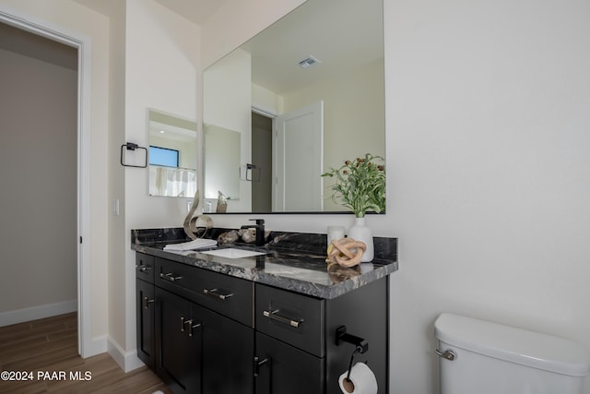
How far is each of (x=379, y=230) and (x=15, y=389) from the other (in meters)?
2.35

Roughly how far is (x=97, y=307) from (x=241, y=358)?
1.68 meters

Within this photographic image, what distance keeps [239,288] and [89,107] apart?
199 centimetres

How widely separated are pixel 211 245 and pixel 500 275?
1.54 meters

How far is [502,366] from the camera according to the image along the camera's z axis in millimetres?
807

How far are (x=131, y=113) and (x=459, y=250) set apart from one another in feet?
7.21

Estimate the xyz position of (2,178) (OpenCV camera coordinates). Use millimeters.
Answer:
(-2810, -177, 2662)

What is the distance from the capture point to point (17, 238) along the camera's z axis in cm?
273

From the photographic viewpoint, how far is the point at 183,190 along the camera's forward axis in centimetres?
230

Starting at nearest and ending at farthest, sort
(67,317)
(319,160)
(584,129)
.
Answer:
1. (584,129)
2. (319,160)
3. (67,317)

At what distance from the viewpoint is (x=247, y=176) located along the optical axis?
80.2 inches

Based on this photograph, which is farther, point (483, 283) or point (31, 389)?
point (31, 389)

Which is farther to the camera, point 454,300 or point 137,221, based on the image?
point 137,221

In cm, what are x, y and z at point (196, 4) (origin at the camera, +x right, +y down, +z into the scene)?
(-77, -150, 216)

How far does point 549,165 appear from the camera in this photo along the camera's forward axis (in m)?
0.90

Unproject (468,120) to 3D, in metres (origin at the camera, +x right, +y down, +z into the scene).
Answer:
(0.66, -0.29, 1.05)

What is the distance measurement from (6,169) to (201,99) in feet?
6.86

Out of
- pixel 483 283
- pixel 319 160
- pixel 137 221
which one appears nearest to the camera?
pixel 483 283

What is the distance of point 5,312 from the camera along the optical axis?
8.63ft

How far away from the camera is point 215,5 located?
2.18 metres

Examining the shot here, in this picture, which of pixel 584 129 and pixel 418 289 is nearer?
pixel 584 129

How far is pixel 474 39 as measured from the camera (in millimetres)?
1045

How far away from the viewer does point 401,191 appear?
122cm
